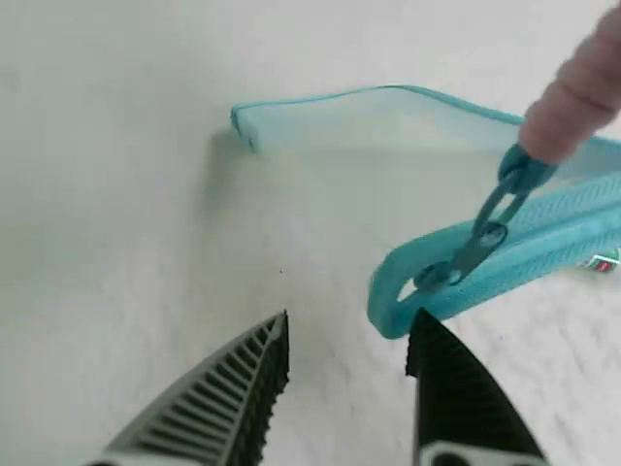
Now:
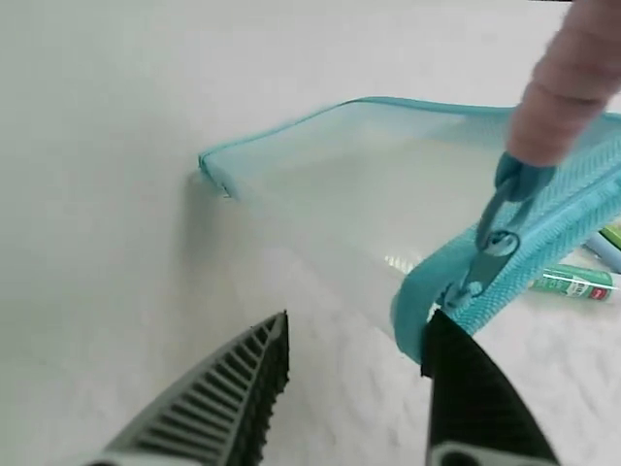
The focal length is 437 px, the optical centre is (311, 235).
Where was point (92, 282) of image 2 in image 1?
[129, 223]
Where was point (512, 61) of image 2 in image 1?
[551, 26]
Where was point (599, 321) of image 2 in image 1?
[600, 292]
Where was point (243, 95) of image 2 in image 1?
[276, 45]
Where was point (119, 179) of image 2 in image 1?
[154, 125]
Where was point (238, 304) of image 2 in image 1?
[263, 253]
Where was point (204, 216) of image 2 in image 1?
[234, 167]
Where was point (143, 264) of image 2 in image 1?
[176, 210]
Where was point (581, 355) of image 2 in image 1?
[579, 322]
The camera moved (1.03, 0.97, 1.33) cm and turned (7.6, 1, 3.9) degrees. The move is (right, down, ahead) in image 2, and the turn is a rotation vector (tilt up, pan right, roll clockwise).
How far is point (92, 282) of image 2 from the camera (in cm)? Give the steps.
Same point in image 1: (129, 223)
Lens distortion: small
Without the rotation = (129, 223) rotated by (-7.6, -1, -3.9) degrees = (120, 294)
Parallax in x = 120 - 92 = 28 px
Pixels from centre = 120 - 311 = -191 px
Depth = (focal length * move right - pixels from centre * move ahead) / parallax = (437 * 1.03 - (-191) * 1.33) / 28 = (450.11 - (-254.03)) / 28 = 704.14 / 28 = 25.1 cm
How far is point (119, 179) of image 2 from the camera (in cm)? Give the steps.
Same point in image 1: (154, 125)
Lens distortion: small
Without the rotation = (154, 125) rotated by (-7.6, -1, -3.9) degrees = (144, 195)
Parallax in x = 144 - 119 = 25 px
Pixels from centre = 144 - 311 = -167 px
Depth = (focal length * move right - pixels from centre * move ahead) / parallax = (437 * 1.03 - (-167) * 1.33) / 25 = (450.11 - (-222.11)) / 25 = 672.22 / 25 = 26.9 cm
